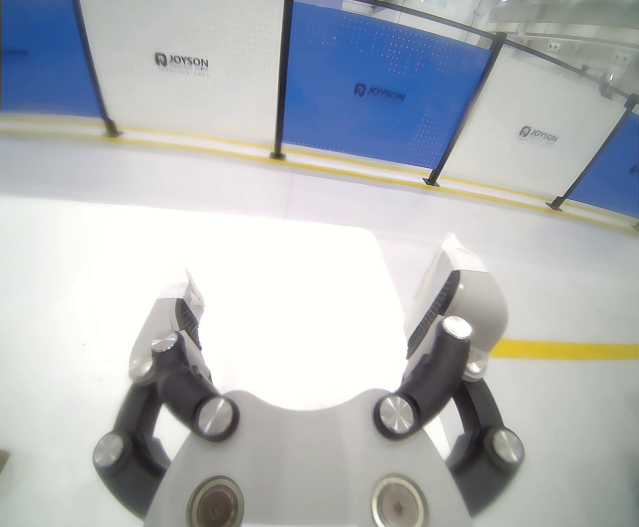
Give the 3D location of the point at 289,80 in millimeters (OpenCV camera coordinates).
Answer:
(-191, -1280, 1715)

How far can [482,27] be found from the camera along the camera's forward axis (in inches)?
59.55

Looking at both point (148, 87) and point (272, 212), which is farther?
point (148, 87)

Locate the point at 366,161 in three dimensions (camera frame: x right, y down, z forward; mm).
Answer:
(455, -833, 2142)

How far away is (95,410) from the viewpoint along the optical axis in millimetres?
209

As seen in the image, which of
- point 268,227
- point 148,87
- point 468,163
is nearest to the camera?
point 268,227

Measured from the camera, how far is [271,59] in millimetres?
1628

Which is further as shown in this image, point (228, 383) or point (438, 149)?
point (438, 149)

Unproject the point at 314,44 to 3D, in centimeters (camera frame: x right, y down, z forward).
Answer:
(-0.8, -143.1, 157.0)

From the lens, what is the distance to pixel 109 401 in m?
0.217

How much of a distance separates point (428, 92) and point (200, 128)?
1.832 meters

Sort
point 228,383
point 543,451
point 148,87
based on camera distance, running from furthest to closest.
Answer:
point 148,87
point 543,451
point 228,383

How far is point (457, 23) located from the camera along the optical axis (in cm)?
150.6

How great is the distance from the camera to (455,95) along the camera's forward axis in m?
1.751

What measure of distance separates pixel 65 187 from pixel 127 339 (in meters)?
1.850

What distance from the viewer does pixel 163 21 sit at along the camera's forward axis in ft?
4.806

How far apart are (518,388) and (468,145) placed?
1.883 metres

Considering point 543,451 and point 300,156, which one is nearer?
point 543,451

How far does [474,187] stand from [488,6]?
1.375 metres

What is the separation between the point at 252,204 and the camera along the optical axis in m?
1.563

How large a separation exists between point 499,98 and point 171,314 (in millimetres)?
2541

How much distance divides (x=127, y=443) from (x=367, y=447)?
6.7 cm

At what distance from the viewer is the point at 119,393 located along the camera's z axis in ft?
0.734
